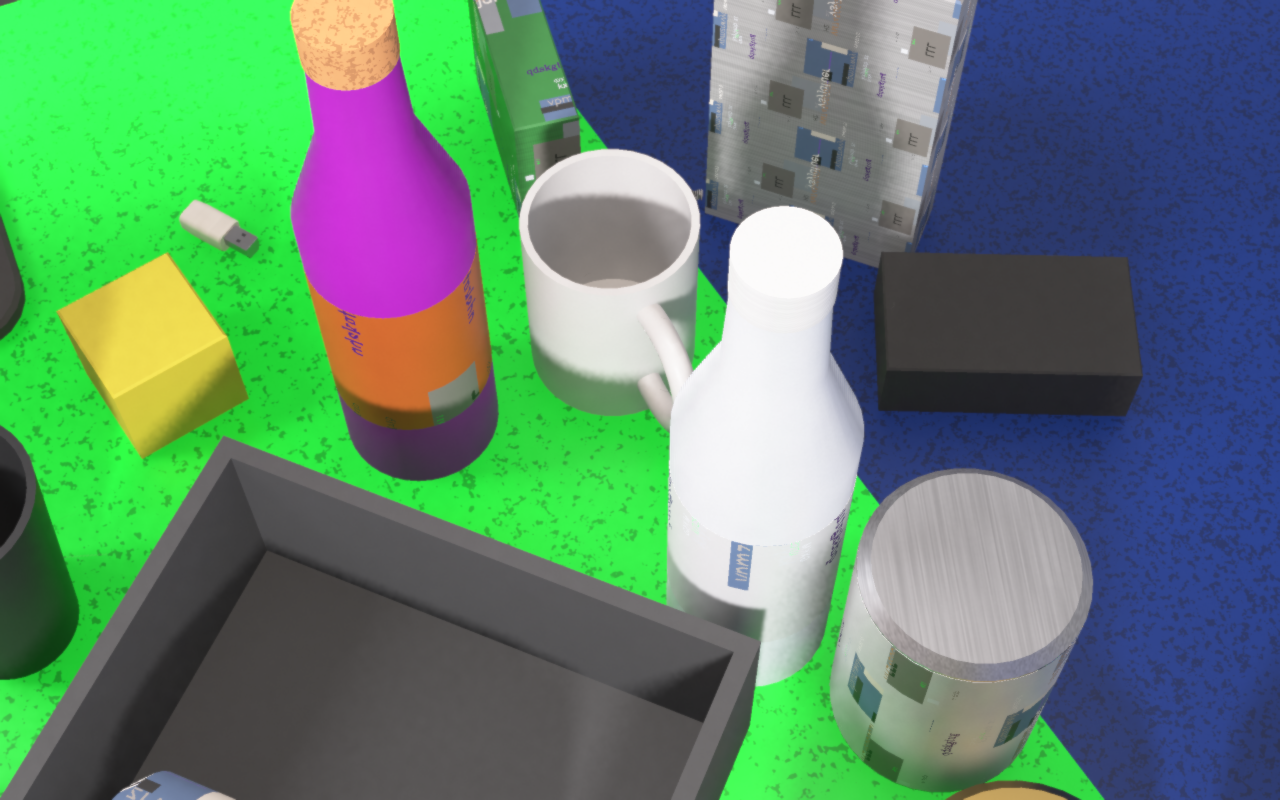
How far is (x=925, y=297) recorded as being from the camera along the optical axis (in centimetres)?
73.5

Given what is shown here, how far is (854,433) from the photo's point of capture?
57.1cm

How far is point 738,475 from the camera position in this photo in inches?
22.04

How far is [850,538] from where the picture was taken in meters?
0.716

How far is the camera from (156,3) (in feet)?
2.809

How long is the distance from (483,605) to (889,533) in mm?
156

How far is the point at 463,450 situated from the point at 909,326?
179 millimetres

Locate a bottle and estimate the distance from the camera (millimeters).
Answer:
[766, 449], 551 millimeters

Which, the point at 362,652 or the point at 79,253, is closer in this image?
the point at 362,652

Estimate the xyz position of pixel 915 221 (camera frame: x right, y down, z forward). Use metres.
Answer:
(0.109, -0.071, 0.745)

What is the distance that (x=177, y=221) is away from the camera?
79.3 centimetres

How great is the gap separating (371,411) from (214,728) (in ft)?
0.416

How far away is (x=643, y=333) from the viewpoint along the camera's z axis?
697 millimetres

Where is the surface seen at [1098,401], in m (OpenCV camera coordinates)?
(0.179, 0.001, 0.734)

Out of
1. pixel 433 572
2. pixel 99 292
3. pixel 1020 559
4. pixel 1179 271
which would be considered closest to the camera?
pixel 1020 559

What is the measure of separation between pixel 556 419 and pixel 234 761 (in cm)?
18.0

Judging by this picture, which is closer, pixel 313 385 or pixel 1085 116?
pixel 313 385

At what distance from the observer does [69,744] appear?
1.985 feet

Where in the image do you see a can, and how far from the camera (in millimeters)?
(956, 627), 578 millimeters
